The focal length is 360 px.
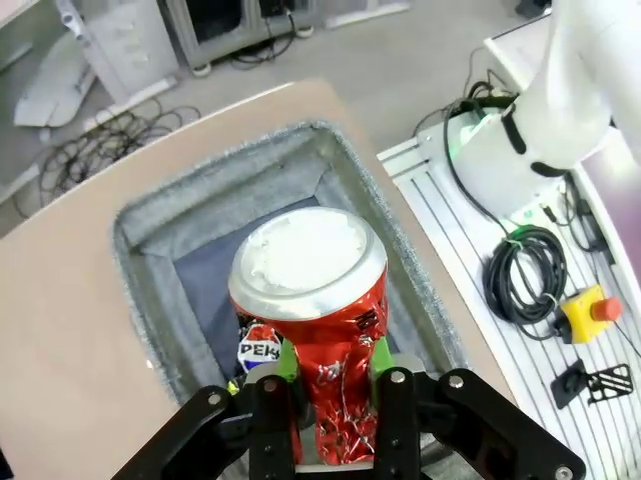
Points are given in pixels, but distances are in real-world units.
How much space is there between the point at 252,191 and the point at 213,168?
5.3 centimetres

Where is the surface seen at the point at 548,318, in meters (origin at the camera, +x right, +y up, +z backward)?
(0.369, -0.119, -0.501)

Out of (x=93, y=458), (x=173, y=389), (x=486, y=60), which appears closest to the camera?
(x=173, y=389)

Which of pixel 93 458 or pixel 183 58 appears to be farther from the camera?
pixel 183 58

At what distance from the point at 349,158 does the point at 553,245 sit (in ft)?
1.362

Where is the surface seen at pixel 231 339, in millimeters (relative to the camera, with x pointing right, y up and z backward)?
(-84, -90, -331)

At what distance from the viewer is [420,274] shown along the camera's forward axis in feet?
0.916

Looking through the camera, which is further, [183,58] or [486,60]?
[486,60]

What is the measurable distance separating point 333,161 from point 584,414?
605 mm

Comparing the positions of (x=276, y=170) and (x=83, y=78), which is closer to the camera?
(x=276, y=170)

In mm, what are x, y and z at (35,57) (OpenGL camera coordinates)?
(-1490, 984, -1283)

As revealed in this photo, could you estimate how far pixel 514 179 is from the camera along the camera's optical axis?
0.434m

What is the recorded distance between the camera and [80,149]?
1291 millimetres

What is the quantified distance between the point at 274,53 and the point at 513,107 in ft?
4.476

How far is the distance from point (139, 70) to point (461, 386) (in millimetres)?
1568

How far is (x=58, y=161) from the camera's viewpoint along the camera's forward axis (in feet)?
4.166

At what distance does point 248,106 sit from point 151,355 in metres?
0.295

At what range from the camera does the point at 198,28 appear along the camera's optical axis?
1.226 metres

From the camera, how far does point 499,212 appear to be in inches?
20.06

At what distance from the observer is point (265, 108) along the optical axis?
1.322 feet

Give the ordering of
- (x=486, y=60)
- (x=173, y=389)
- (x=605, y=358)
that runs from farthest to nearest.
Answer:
(x=486, y=60) → (x=605, y=358) → (x=173, y=389)

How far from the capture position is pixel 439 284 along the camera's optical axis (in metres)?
0.364

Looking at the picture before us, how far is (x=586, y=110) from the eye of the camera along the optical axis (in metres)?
0.295
